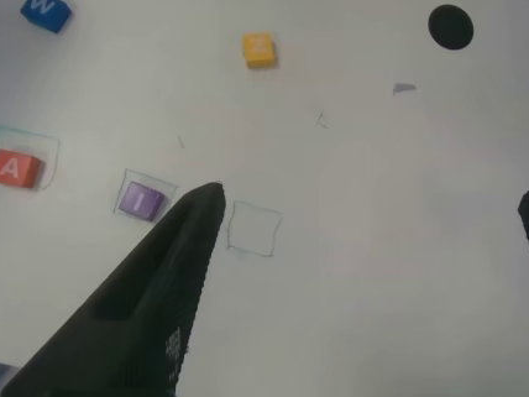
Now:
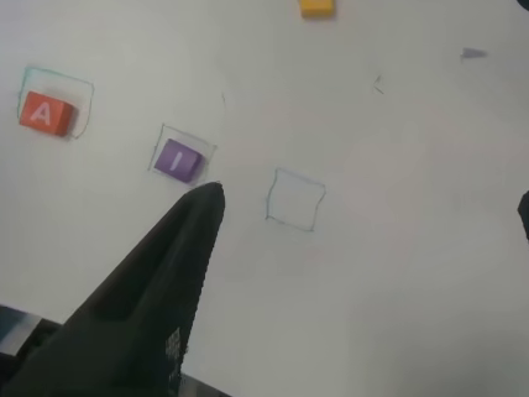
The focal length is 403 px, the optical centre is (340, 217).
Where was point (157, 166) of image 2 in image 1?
[121, 207]
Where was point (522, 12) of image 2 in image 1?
[440, 50]
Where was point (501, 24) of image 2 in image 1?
[424, 61]
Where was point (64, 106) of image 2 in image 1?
[32, 161]
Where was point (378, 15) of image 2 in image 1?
[316, 62]
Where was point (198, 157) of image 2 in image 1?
[160, 197]
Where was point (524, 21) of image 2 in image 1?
[445, 58]
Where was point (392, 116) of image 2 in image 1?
[336, 147]
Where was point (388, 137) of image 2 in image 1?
[335, 166]
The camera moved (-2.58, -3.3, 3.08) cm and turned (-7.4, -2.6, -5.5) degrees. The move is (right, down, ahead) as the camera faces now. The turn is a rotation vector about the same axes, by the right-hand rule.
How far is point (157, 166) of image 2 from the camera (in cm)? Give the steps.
Match in image 1: (121, 207)
Lens distortion: small
Corrected for the turn = (121, 207) rotated by (7.4, 2.6, 5.5) degrees = (146, 135)
Parallax in y = 135 - 166 = -31 px
Pixels from centre = 135 - 217 = -82 px
Depth = (focal length · move down - pixels from centre · move ahead) / parallax = (403 · (-3.3) - (-82) · 3.08) / (-31) = (-1329.9 - (-252.56)) / (-31) = -1077.34 / (-31) = 34.8 cm
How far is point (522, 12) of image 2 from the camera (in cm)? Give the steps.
Match in image 1: (440, 50)
Lens distortion: small
Corrected for the turn = (440, 50) rotated by (7.4, 2.6, 5.5) degrees = (486, -5)
Parallax in x = 486 - 522 = -36 px
Pixels from centre = 486 - 340 = 146 px
Depth = (focal length · move right - pixels from centre · move ahead) / parallax = (403 · (-2.58) - 146 · 3.08) / (-36) = (-1039.74 - 449.68) / (-36) = -1489.42 / (-36) = 41.4 cm
